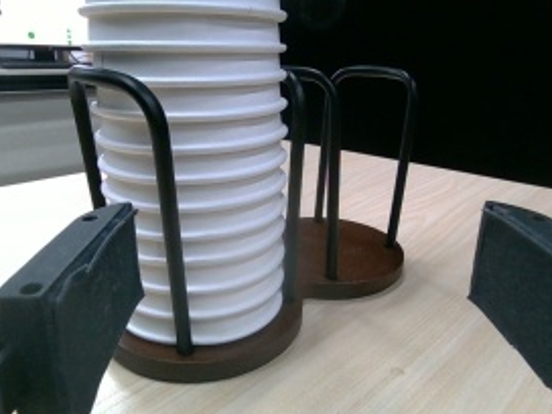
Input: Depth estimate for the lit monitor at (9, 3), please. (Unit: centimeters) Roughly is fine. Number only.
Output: 148
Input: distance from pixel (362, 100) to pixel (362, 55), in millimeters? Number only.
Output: 184
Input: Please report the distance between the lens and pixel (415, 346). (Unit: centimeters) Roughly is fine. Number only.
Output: 22
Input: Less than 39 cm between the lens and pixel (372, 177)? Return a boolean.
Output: False
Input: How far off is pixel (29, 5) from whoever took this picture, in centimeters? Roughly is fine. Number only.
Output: 151
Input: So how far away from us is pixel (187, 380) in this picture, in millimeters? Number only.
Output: 191
